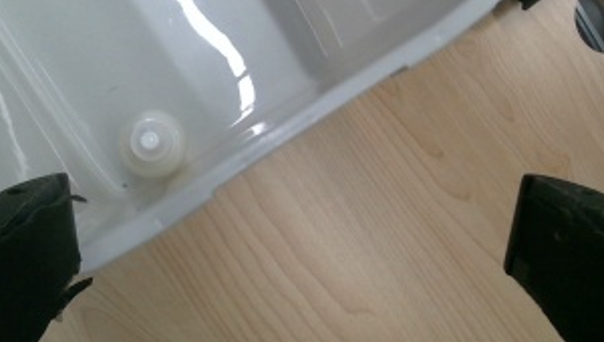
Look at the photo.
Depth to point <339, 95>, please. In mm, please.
roughly 132 mm
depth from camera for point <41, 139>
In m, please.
roughly 0.218 m
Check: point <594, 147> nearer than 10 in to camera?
no
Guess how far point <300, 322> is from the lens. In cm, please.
roughly 26.0 cm
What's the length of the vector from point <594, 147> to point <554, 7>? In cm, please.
roughly 10.1 cm
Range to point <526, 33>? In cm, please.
roughly 30.7 cm
